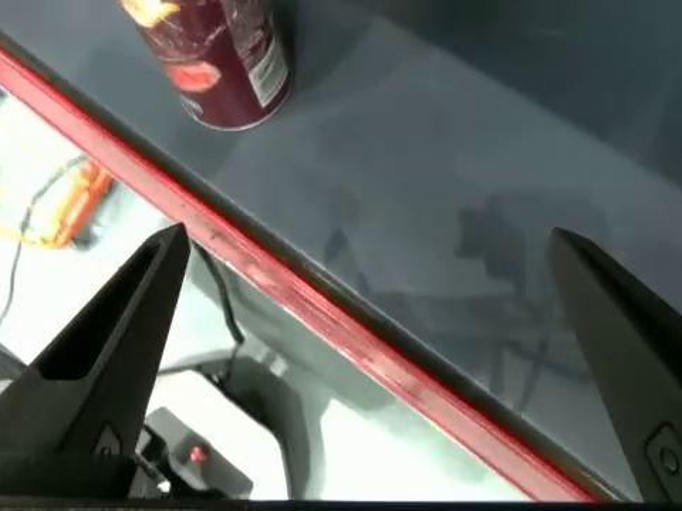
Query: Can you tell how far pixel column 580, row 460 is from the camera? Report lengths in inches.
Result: 8.4 in.
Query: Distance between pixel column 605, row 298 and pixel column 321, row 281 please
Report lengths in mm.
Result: 164 mm.
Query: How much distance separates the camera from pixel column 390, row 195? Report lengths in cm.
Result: 25.4 cm.
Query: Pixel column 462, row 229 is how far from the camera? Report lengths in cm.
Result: 24.5 cm.
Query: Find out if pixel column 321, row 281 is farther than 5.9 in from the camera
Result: Yes.
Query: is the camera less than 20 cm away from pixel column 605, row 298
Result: Yes.
